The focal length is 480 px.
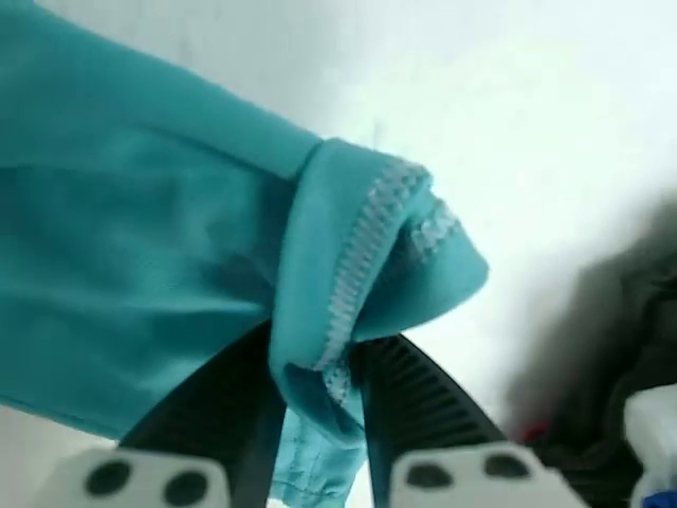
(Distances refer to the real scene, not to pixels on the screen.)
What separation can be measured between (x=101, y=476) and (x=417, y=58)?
0.135 meters

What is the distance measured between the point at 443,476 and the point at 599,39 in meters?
0.138

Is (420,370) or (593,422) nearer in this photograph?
(420,370)

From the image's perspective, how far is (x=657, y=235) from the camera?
0.559 ft

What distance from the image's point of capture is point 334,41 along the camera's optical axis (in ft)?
0.483

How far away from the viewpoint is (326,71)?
151mm

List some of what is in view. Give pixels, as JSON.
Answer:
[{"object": "teal shirt", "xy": [158, 242]}]

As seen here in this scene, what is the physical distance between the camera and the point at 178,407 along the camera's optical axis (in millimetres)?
92

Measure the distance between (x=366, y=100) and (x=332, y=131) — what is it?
0.59 inches

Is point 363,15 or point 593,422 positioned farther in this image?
point 593,422

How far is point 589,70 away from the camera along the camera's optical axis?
0.149 meters

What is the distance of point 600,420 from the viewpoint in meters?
0.171

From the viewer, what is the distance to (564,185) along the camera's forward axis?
0.164 meters

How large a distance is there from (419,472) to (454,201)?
110mm

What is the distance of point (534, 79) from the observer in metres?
0.150

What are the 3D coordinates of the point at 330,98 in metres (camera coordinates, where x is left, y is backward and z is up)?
(0.006, -0.154, 0.050)

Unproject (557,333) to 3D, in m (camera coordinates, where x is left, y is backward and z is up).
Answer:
(-0.082, -0.187, -0.031)

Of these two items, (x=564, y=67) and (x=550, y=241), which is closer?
(x=564, y=67)
